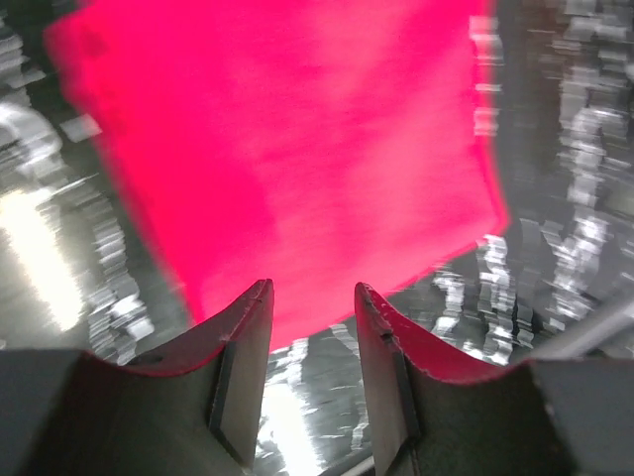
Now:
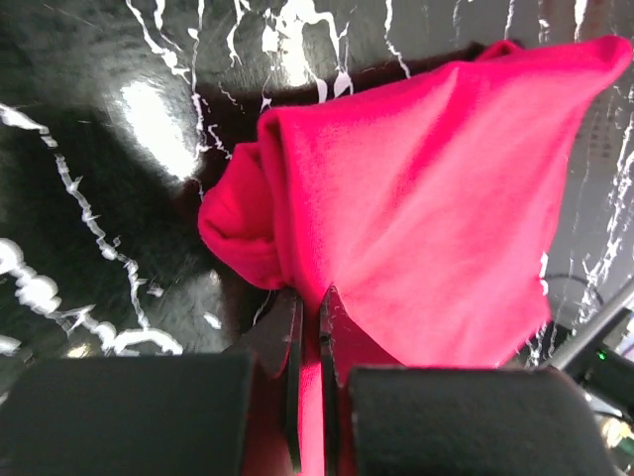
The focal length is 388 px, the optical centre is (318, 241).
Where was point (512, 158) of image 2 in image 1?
[376, 32]
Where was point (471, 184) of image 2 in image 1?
[327, 45]
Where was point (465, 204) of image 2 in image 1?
[323, 65]
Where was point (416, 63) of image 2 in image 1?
out of view
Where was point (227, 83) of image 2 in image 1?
out of view
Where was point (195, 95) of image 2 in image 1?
out of view
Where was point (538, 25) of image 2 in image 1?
out of view
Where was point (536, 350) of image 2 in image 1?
[500, 326]
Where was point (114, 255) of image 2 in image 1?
out of view
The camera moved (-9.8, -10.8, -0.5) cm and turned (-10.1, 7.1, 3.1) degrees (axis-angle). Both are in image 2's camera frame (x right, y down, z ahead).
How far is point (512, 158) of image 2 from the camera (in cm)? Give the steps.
Match in image 1: (376, 32)
Lens distortion: small
With the camera's turn undone = (376, 32) rotated by (10.1, -7.1, -3.1) degrees = (317, -66)
Disparity in y = -66 - 158 = -224 px
Pixels from centre = -66 - 241 = -307 px
Depth = (focal length * move down - pixels from centre * move ahead) / disparity = (388 * (-10.8) - (-307) * (-0.5)) / (-224) = (-4190.4 - 153.5) / (-224) = -4343.9 / (-224) = 19.4 cm
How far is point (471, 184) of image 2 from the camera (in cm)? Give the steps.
Match in image 1: (327, 45)
Lens distortion: small
With the camera's turn undone = (327, 45) rotated by (10.1, -7.1, -3.1) degrees = (263, -51)
Disparity in y = -51 - 184 = -235 px
Pixels from centre = -51 - 241 = -292 px
Depth = (focal length * move down - pixels from centre * move ahead) / disparity = (388 * (-10.8) - (-292) * (-0.5)) / (-235) = (-4190.4 - 146) / (-235) = -4336.4 / (-235) = 18.5 cm
